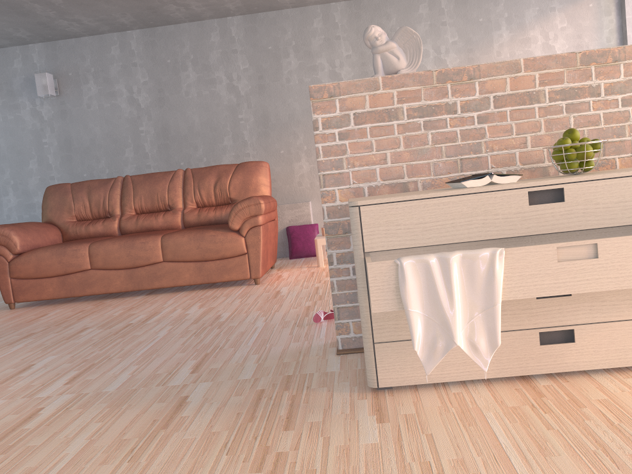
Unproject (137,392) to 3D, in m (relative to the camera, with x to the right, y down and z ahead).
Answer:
(-0.65, 0.57, 2.07)

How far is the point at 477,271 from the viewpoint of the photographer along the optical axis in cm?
153

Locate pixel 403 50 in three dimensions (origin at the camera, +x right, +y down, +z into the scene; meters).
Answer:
(0.34, -0.72, 2.20)

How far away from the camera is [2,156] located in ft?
19.8

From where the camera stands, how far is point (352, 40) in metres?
5.70

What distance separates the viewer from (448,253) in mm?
1532

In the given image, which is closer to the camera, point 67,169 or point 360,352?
point 360,352

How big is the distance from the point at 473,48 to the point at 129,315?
4150mm

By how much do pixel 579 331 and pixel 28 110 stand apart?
5918mm

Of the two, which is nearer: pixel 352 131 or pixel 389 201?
pixel 389 201

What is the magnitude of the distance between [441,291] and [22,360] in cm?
218

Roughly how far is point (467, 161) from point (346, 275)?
63cm

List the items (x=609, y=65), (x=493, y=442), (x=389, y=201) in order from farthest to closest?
(x=609, y=65), (x=389, y=201), (x=493, y=442)

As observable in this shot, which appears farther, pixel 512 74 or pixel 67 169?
pixel 67 169

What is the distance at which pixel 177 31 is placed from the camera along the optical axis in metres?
5.79

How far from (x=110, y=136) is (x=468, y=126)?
4702 mm

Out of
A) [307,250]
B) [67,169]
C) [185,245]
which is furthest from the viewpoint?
[67,169]

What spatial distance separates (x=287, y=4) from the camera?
5555mm

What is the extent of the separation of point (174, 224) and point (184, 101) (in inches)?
65.7

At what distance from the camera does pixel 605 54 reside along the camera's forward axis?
82.6 inches

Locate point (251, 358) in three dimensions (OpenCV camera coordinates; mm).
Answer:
(-267, 501, 2342)

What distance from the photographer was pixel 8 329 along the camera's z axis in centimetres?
356

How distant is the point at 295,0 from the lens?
547 centimetres
